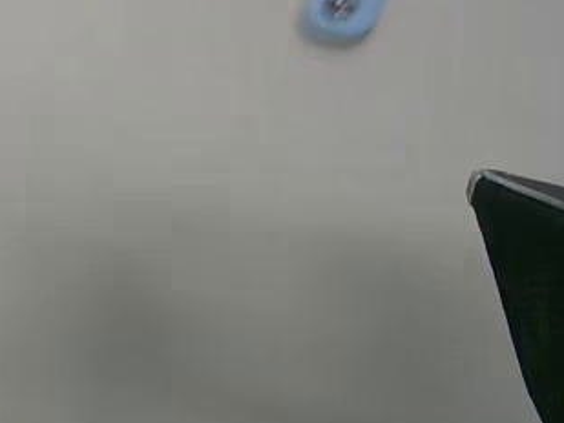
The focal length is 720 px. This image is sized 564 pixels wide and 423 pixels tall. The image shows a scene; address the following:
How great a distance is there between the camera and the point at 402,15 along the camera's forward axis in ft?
0.662

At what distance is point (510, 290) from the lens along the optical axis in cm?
9.7

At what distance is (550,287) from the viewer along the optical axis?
0.287 feet

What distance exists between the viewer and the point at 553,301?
8.7 cm

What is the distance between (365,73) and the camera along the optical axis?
19.1cm

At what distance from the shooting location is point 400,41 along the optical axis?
196 millimetres

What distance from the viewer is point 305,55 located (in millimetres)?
195

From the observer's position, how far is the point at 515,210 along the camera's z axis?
9.4 cm
